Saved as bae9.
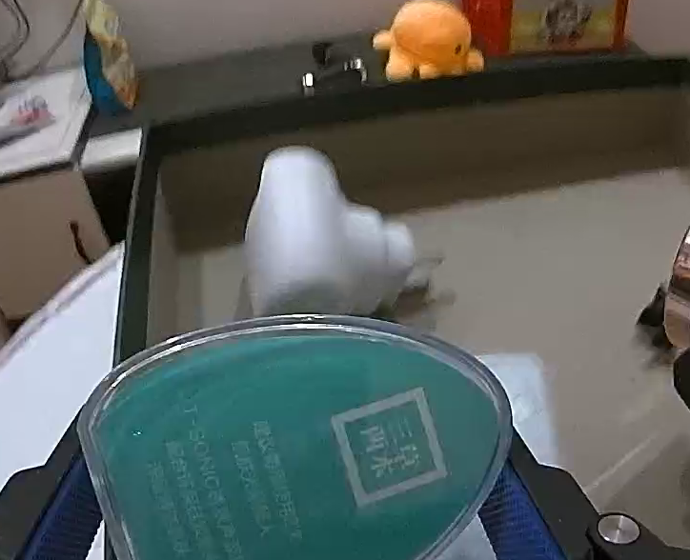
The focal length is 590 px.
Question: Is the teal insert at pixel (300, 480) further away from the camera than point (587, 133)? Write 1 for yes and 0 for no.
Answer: 0

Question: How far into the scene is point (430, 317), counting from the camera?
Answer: 21.4 cm.

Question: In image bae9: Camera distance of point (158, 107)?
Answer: 101.5 cm.

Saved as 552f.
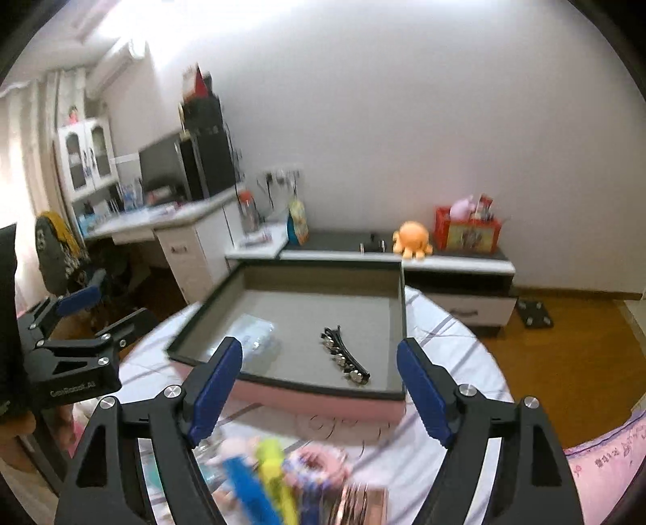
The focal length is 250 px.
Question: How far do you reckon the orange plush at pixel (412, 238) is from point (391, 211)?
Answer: 31.3 cm.

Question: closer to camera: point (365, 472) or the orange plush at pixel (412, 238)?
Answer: Point (365, 472).

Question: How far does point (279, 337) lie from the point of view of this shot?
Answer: 33.7 cm.

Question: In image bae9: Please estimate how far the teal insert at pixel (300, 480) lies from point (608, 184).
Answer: 24.0 cm.

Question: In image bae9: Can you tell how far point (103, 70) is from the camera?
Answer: 96.0 cm.

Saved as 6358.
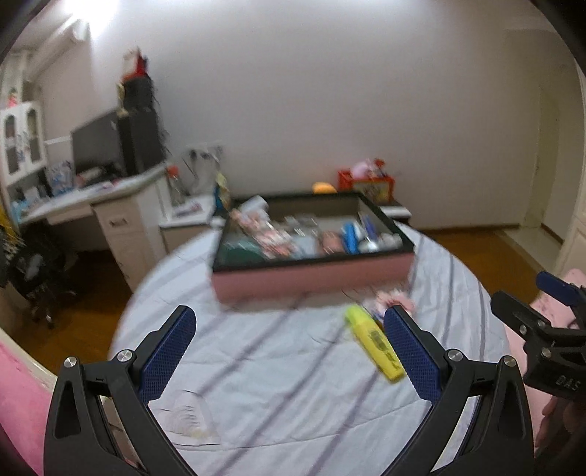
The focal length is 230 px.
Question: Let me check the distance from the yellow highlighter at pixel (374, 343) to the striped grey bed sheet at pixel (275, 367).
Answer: 10.4 cm.

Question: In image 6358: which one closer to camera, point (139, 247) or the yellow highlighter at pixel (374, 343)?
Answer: The yellow highlighter at pixel (374, 343).

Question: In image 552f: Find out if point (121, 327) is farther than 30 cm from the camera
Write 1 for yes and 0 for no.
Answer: 0

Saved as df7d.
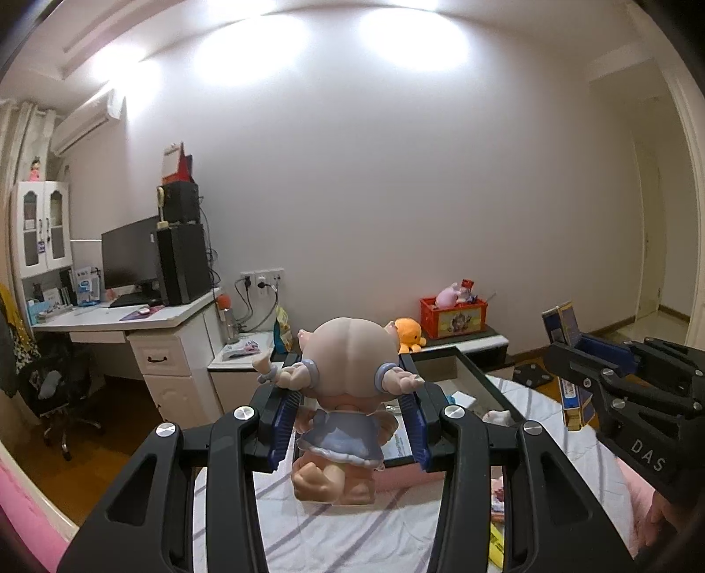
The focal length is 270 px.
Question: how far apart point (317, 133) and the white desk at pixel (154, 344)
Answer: 127.6 cm.

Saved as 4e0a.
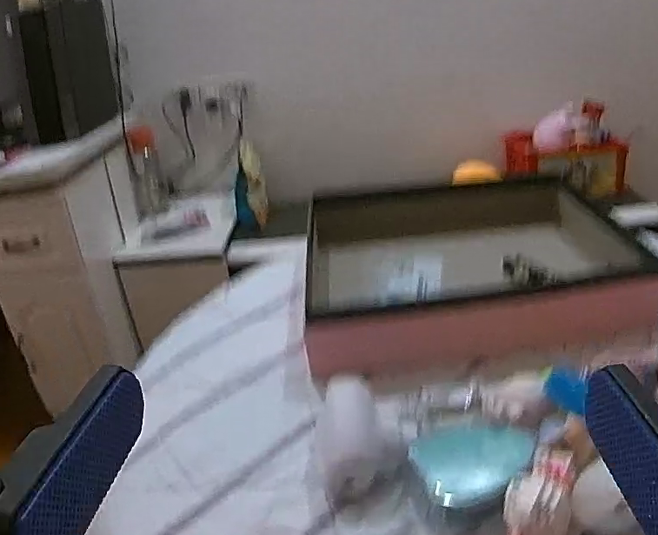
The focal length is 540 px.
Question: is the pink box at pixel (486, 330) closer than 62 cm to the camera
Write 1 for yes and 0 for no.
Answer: 1

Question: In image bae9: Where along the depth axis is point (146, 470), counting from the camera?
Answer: 8.0 cm.

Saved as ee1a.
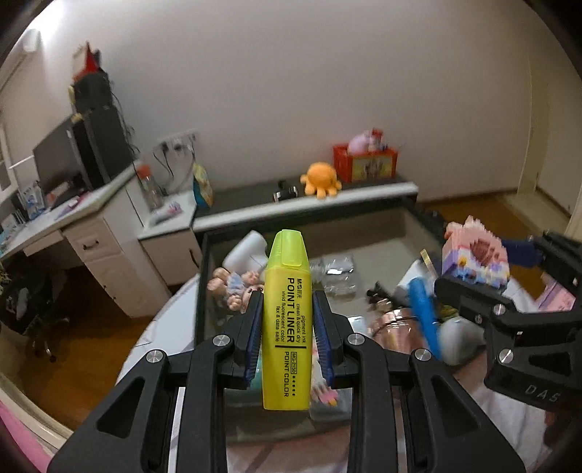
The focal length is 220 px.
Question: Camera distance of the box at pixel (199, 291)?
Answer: 19.8 cm.

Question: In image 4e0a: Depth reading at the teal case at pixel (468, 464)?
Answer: 25.6 cm.

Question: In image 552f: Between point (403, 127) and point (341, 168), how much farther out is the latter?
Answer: 20.4 cm.

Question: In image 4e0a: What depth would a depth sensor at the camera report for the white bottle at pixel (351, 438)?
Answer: 27.0 cm.

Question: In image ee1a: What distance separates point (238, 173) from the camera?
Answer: 121.8 cm.

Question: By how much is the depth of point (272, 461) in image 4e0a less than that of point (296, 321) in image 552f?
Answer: 5.1 cm.

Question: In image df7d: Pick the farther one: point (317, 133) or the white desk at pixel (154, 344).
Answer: Point (317, 133).

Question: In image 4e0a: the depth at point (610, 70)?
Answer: 141.6 cm.

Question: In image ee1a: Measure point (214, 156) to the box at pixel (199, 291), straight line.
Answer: 110.9 cm.

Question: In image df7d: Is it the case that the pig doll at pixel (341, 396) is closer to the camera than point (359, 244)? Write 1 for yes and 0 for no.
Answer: 1

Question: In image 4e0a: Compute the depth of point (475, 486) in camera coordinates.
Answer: 24.3 cm.

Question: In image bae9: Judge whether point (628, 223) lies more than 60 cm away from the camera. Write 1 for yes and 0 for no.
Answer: 0

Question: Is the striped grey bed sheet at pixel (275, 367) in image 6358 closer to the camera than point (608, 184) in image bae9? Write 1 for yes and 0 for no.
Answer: 1

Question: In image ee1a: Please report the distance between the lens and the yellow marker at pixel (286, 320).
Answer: 10.3 cm.

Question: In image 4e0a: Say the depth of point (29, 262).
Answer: 111.7 cm.

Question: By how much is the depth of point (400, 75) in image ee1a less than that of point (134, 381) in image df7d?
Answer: 61.0 cm.

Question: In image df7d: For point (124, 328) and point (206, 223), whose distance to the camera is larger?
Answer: Point (206, 223).

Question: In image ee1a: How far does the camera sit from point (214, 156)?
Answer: 113.7 cm.

